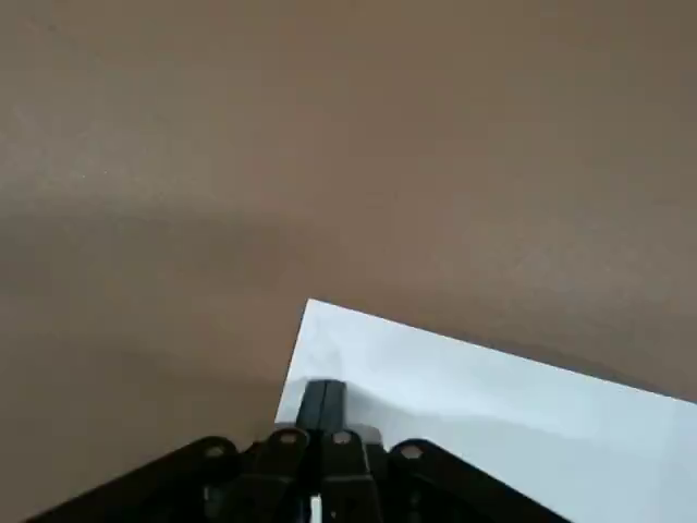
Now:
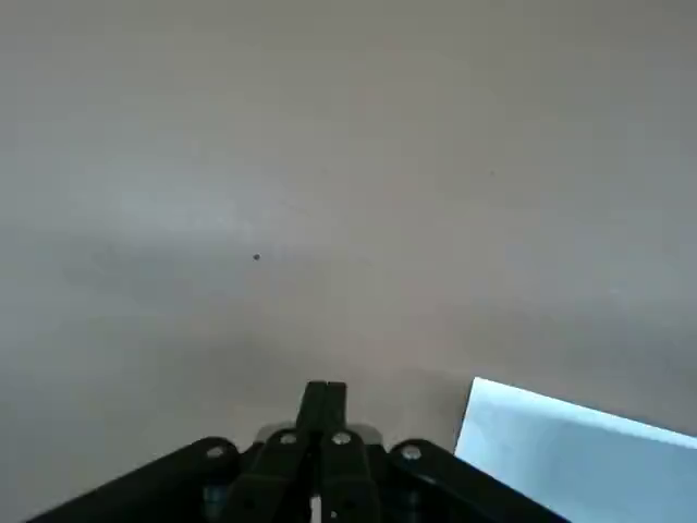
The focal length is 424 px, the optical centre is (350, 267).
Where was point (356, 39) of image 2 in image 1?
out of view
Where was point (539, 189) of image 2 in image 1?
[416, 28]
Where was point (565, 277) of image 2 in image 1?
[445, 157]
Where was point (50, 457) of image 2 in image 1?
out of view
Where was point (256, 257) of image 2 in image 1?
out of view
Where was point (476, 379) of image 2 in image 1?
[309, 301]
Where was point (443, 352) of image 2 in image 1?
[270, 260]
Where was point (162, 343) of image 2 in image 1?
out of view
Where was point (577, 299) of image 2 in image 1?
[459, 188]
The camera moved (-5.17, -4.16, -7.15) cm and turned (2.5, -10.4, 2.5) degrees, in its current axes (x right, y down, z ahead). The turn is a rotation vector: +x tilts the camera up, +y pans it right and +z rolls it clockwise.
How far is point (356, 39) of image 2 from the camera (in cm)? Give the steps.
Same point in image 1: out of view, so can't triangulate
Estimated depth: about 24.1 cm
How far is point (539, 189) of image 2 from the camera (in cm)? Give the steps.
Same point in image 1: (416, 28)
Lens distortion: small
With the camera's turn undone = (416, 28) rotated by (-2.5, 10.4, -2.5) degrees = (485, 38)
Disparity in y = 38 - 189 = -151 px
Pixels from centre = 38 - 267 = -229 px
Depth = (focal length * move down - pixels from centre * move ahead) / disparity = (424 * (-4.16) - (-229) * (-7.15)) / (-151) = (-1763.84 - 1637.35) / (-151) = -3401.19 / (-151) = 22.5 cm
